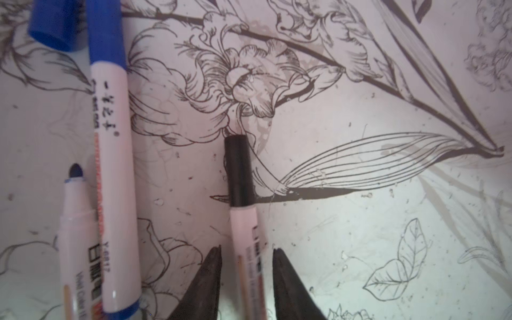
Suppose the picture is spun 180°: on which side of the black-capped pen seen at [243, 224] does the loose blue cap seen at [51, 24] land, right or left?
right
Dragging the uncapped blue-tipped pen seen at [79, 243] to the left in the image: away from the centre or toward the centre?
away from the centre
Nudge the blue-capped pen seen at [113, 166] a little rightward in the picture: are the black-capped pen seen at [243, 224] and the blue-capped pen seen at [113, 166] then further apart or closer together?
closer together
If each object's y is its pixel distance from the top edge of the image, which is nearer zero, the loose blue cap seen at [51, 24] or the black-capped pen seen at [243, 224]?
the loose blue cap
